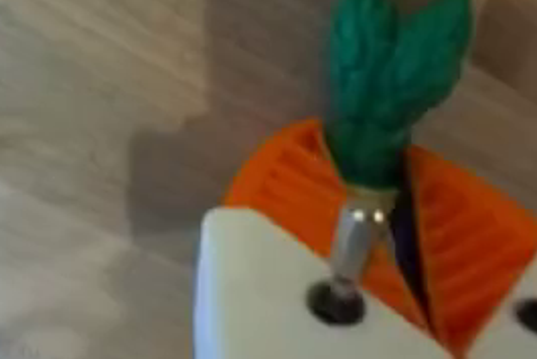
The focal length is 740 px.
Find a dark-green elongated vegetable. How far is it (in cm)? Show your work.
Pixel: (398, 51)
Edges: (328, 71), (451, 90)
Size in the image = sqrt((451 - 328)^2 + (90 - 71)^2) = 124 px
Actual size ≈ 3.1 cm
Depth = focal length * actual size / size in the image = 740 * 3.1 / 124 = 18.5 cm
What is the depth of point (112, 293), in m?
0.215
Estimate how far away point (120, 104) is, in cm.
19.5
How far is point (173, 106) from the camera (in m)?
0.197
